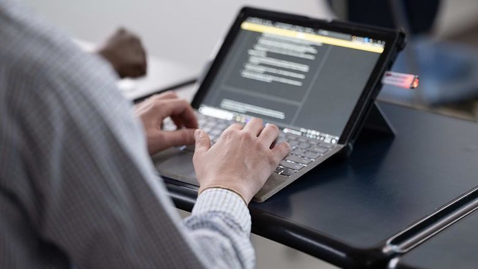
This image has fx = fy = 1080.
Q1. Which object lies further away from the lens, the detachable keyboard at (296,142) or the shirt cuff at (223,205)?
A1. The more distant is the detachable keyboard.

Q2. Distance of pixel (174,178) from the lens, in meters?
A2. 1.732 meters, roughly.

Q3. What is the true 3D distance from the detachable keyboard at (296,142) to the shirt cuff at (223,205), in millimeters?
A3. Close to 319 millimeters.

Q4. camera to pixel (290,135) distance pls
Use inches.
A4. About 71.8 inches.

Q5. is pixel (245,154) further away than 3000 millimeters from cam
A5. No.

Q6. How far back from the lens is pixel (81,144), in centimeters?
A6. 129.3 centimeters, roughly.

